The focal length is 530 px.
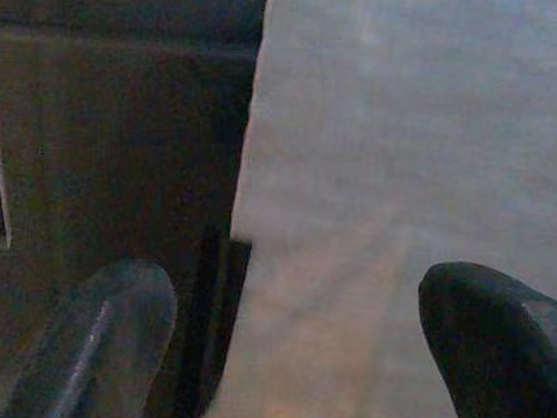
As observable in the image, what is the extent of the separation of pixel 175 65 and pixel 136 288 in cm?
9.4

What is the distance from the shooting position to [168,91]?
16.2cm

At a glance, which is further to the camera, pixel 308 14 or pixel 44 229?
pixel 44 229

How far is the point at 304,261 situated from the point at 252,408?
0.220ft

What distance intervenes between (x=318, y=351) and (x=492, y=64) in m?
0.112

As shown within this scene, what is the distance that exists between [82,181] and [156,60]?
1.91 inches

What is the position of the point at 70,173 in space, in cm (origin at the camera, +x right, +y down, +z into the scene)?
(-6.9, -1.2, 17.4)

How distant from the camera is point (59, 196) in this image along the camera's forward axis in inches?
6.97

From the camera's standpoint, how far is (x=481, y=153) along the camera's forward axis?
16.7 cm

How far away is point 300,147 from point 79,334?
0.353ft

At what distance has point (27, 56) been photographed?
0.527ft

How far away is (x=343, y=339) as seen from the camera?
19.1 centimetres

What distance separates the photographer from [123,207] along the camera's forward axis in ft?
0.581

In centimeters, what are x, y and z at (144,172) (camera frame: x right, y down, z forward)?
(-4.4, -1.2, 17.2)

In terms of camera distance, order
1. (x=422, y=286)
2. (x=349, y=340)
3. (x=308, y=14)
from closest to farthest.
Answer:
(x=422, y=286), (x=308, y=14), (x=349, y=340)

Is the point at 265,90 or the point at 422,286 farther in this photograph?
the point at 265,90

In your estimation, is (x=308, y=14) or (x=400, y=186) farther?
(x=400, y=186)

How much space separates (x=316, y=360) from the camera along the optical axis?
195 mm

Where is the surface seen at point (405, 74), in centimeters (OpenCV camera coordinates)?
(3.7, -3.9, 15.6)

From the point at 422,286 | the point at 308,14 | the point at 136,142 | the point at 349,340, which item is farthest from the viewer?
the point at 349,340

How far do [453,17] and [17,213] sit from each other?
0.154m

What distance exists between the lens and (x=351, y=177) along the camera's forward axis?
16.8 centimetres

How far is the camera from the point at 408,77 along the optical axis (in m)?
0.156
